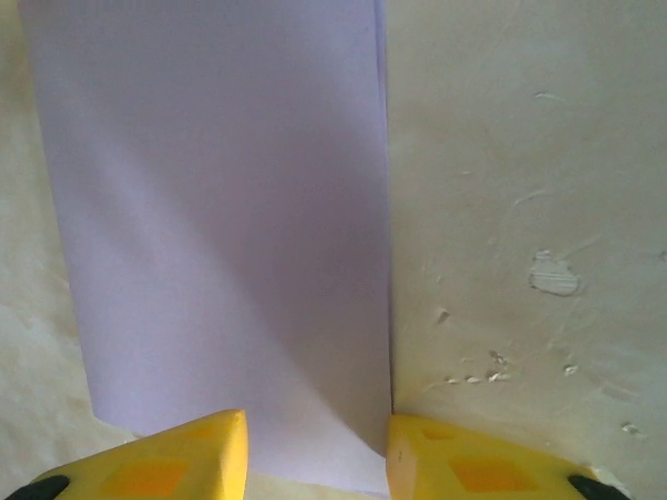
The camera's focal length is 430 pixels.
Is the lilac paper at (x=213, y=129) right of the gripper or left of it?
left

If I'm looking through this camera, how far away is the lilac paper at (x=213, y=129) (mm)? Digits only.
93

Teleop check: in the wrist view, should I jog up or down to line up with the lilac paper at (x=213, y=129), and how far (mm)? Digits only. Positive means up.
59

